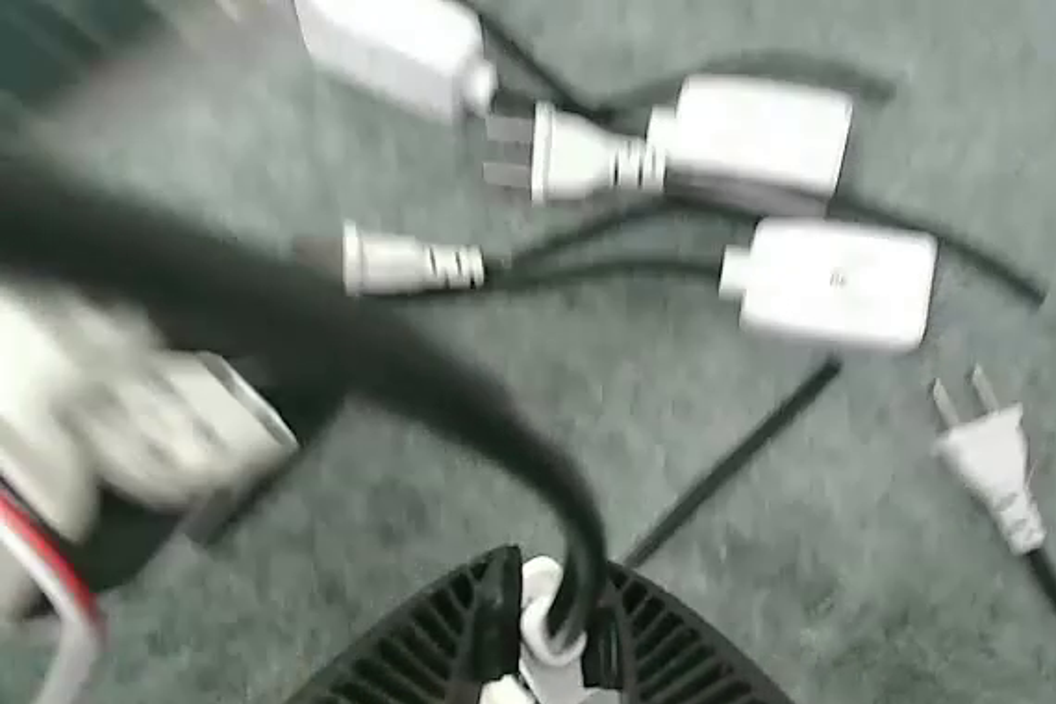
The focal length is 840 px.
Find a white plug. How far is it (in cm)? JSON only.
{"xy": [829, 282], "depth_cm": 23.4}
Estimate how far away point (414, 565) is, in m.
0.237
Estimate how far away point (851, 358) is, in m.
0.266
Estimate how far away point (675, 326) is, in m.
0.267
